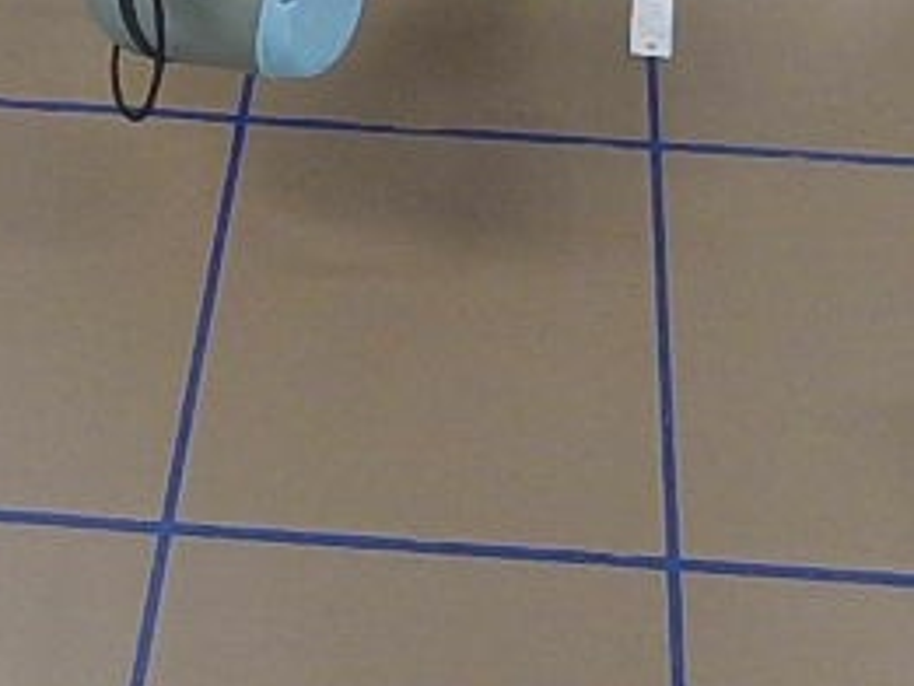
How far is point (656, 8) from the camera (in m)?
1.34
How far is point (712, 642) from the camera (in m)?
0.97
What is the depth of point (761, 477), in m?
1.05
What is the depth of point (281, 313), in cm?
112.9
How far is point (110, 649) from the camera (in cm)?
97.0
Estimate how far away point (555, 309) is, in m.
1.13
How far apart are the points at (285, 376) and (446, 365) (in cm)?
13.7
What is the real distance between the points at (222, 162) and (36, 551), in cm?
38.8
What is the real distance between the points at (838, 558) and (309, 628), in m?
0.41
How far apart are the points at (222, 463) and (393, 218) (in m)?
0.27
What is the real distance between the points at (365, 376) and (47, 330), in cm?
28.0
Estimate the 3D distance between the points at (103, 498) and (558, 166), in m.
0.50
